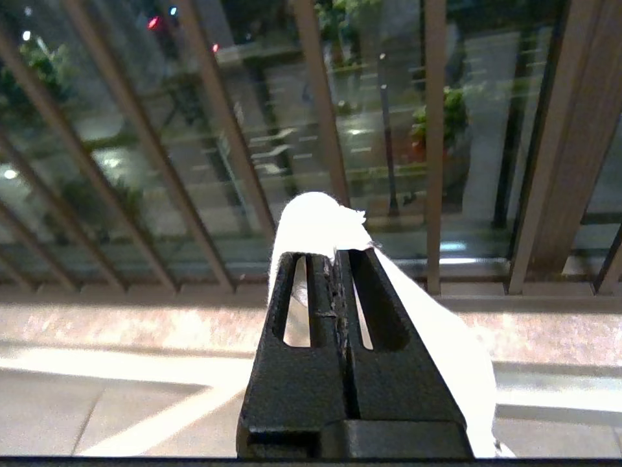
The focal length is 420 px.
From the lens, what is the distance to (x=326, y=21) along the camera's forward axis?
17.48 inches

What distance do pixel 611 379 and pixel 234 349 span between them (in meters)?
0.660

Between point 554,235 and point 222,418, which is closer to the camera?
point 554,235

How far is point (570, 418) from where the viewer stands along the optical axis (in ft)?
2.707

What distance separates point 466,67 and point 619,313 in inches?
19.41

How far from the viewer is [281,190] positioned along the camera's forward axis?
2.109 ft

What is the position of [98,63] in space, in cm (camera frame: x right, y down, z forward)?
(-26.0, -20.8, 50.4)

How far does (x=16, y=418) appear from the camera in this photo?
1.130 metres

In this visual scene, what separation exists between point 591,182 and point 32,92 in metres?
0.738

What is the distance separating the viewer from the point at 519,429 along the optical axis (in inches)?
33.41

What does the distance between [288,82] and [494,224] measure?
0.378m

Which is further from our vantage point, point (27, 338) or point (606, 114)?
point (27, 338)

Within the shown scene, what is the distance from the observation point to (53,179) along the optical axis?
0.688 meters

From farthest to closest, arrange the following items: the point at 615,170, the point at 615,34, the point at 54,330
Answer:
the point at 54,330 > the point at 615,170 > the point at 615,34

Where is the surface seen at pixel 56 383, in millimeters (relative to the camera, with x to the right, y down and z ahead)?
(-729, 429, 1169)

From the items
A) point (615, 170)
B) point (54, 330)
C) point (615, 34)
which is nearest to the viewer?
point (615, 34)

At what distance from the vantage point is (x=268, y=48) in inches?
18.54

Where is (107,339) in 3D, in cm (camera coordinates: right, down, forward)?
(-44.3, 23.0, 89.8)

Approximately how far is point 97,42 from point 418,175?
1.434 feet

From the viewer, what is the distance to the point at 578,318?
0.700 m

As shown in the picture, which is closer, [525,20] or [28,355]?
[525,20]

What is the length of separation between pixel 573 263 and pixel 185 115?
2.073 feet

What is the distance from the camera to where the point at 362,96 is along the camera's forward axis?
507 mm
